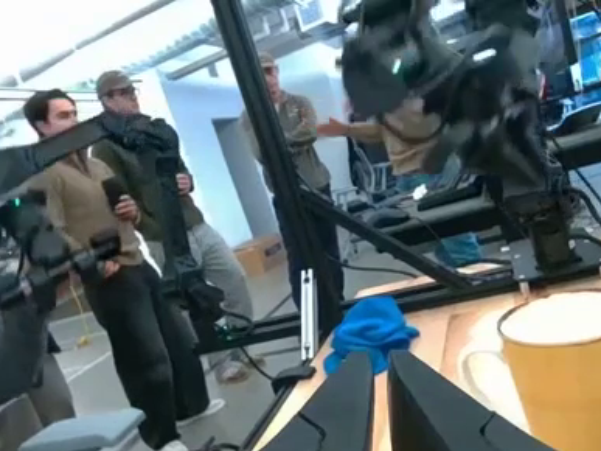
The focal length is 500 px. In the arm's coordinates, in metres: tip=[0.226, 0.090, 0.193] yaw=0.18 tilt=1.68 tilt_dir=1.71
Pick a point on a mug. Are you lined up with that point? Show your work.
Mug: pixel (590, 388)
Where the gripper would land if lowered straight down: below the image
Offset right in the image ≈ 0.109 m
Offset up in the image ≈ 0.173 m
Image right, in the arm's axes = (cos(yaw), sin(yaw)) = (cos(0.18), sin(0.18)) = (0.984, 0.179)
Image up, in the arm's axes = (-sin(yaw), cos(yaw)) = (-0.179, 0.984)
Move = offset right * image right + offset up * image up = 0.109 * (0.984, 0.179) + 0.173 * (-0.179, 0.984) = (0.076, 0.190) m
Target = tip + move = (0.226, 0.090) + (0.076, 0.190) = (0.302, 0.280) m
Distance to move = sqrt(0.076^2 + 0.190^2) = 0.205 m
Lined up (within 0.02 m)? 0.205 >= 0.02, so no
